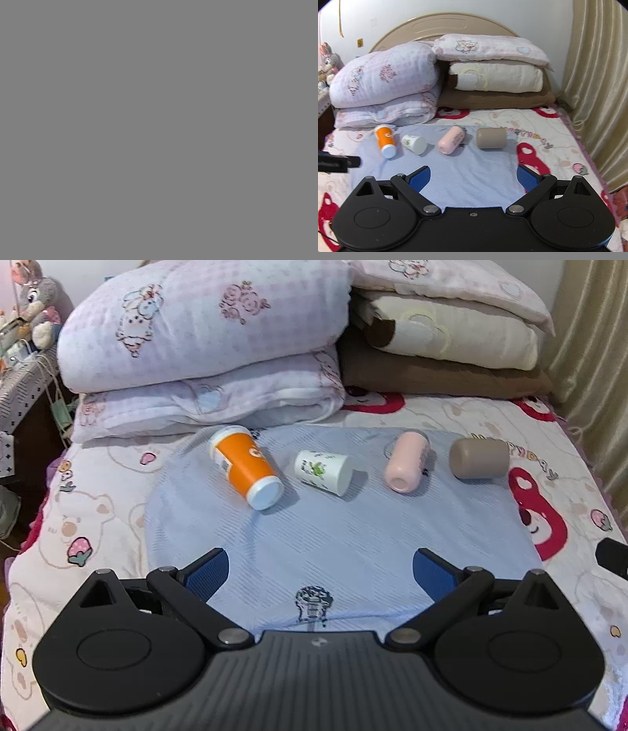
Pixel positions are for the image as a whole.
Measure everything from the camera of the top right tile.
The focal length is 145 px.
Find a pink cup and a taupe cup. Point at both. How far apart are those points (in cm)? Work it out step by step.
Pink cup: at (452, 142), depth ≈ 49.7 cm
Taupe cup: at (491, 138), depth ≈ 50.2 cm
Gap in the image plane ≈ 13.8 cm
Depth gap = 50.2 − 49.7 = 0.5 cm
Straight-line distance = √(gap in the image plane² + depth gap²) = √(13.8² + 0.5²) = 13.8 cm
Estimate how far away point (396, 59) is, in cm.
49.1
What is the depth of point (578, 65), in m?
0.805
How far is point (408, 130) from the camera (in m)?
0.612
